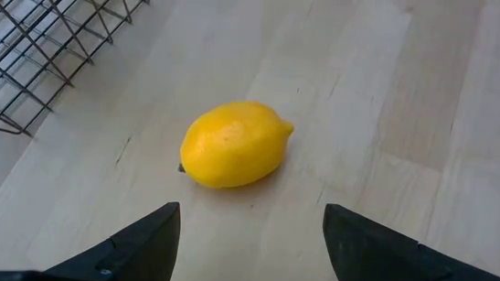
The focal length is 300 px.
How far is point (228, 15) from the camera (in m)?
0.247
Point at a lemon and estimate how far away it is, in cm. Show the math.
Location: (235, 141)
Endpoints: (188, 129), (282, 161)
Size in pixels = sqrt((282 - 188)**2 + (161 - 129)**2) = 99 px
Physical size ~ 6.0 cm
Depth = focal length * physical size / size in pixels = 300 * 6.0 / 99 = 18.2 cm
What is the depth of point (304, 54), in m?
0.228
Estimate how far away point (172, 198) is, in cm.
20.4
